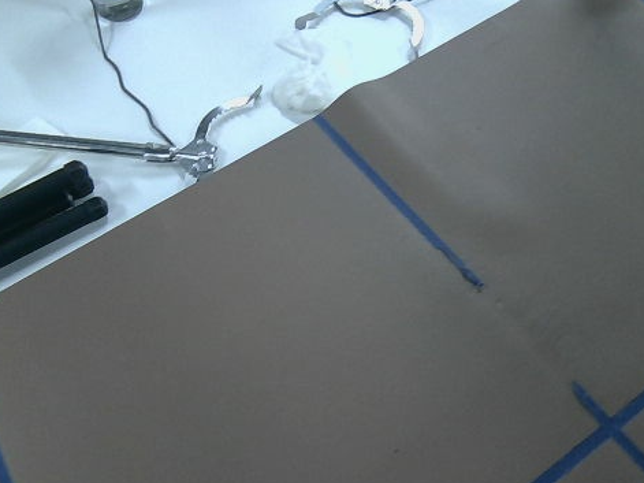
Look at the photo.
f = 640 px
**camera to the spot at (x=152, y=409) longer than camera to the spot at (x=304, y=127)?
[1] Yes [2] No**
[2]

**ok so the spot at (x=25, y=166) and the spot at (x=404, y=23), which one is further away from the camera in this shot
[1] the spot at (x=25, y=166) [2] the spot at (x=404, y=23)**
[2]

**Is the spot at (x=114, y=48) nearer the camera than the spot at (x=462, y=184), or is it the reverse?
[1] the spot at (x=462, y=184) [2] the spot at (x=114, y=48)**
[1]

